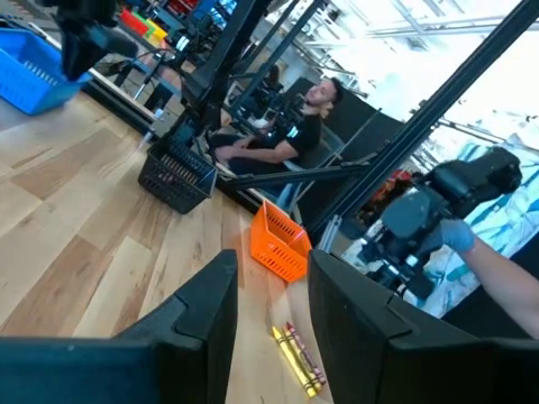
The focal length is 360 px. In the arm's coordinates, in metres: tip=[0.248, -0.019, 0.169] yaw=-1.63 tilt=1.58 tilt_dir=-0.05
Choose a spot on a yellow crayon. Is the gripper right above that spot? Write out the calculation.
Yellow crayon: at (280, 338)
Going straight down, the gripper lands: below the picture
Error right in the picture: about 0.188 m
Error up in the picture: about 0.291 m
Picture right, in the arm's axes = (cos(yaw), sin(yaw)) = (cos(-1.63), sin(-1.63)) = (-0.059, -0.998)
Picture up, in the arm's axes = (-sin(yaw), cos(yaw)) = (0.998, -0.059)
Move = error right * picture right + error up * picture up = 0.188 * (-0.059, -0.998) + 0.291 * (0.998, -0.059) = (0.279, -0.205) m
New position = tip + move = (0.248, -0.019) + (0.279, -0.205) = (0.527, -0.224) m
Length of the move = sqrt(0.279^2 + (-0.205)^2) = 0.346 m
Lined up (within 0.02 m)? 0.346 >= 0.02, so no
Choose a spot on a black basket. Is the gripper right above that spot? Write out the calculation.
Black basket: at (177, 177)
Going straight down, the gripper lands: below the picture
Error right in the picture: about -0.036 m
Error up in the picture: about 0.414 m
Picture right, in the arm's axes = (cos(yaw), sin(yaw)) = (cos(-1.63), sin(-1.63)) = (-0.059, -0.998)
Picture up, in the arm's axes = (-sin(yaw), cos(yaw)) = (0.998, -0.059)
Move = error right * picture right + error up * picture up = -0.036 * (-0.059, -0.998) + 0.414 * (0.998, -0.059) = (0.415, 0.012) m
New position = tip + move = (0.248, -0.019) + (0.415, 0.012) = (0.663, -0.007) m
Length of the move = sqrt(0.415^2 + 0.012^2) = 0.415 m
Lined up (within 0.02 m)? 0.415 >= 0.02, so no
